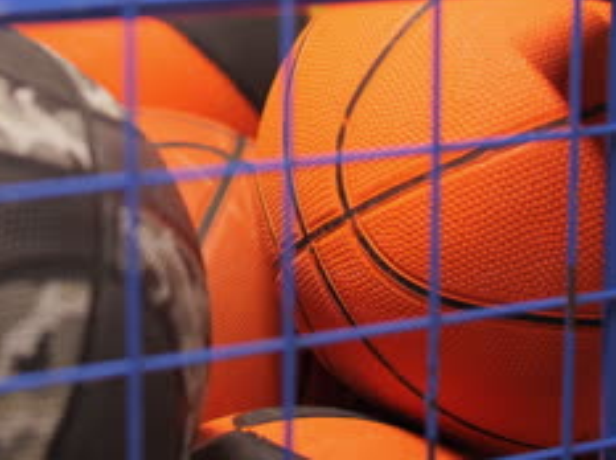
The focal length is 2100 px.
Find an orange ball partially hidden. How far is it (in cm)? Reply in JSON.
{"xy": [226, 252], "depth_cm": 99.8}
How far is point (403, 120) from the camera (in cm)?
90.8
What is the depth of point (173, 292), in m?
0.801
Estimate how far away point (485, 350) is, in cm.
90.0
